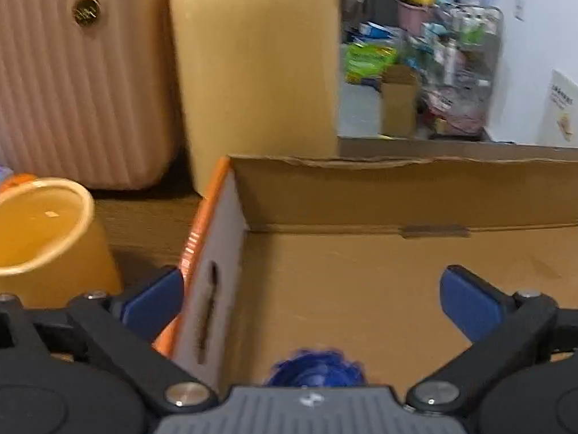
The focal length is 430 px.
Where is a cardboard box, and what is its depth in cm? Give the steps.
Position in the image: (399, 79)
Opposite edges: (381, 99), (415, 102)
Size in pixels = √((415 - 381)² + (102 - 99)²) = 34 px
True size ≈ 16.9 cm
Depth = focal length · true size / size in pixels = 430 · 16.9 / 34 = 213.7 cm
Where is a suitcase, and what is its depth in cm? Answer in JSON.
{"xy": [41, 48], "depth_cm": 29.1}
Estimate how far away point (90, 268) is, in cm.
23.1
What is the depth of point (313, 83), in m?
0.34
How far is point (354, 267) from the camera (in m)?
0.31
